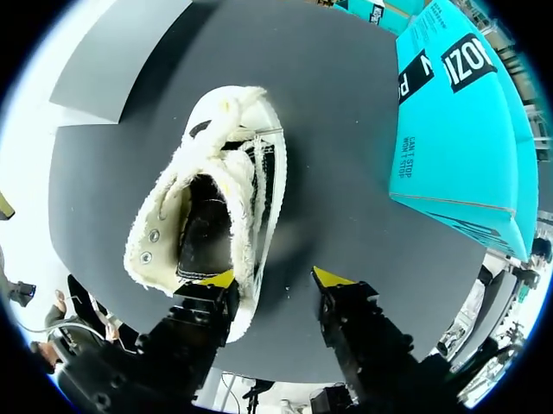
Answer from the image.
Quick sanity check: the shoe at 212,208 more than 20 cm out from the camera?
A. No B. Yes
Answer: A. No
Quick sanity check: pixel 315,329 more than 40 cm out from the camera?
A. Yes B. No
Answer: B. No
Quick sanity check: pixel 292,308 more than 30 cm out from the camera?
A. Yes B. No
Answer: B. No
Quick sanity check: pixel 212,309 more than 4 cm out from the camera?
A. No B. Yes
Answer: B. Yes
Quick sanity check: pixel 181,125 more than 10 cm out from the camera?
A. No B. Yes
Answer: B. Yes
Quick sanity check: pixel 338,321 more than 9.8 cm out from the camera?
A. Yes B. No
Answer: B. No
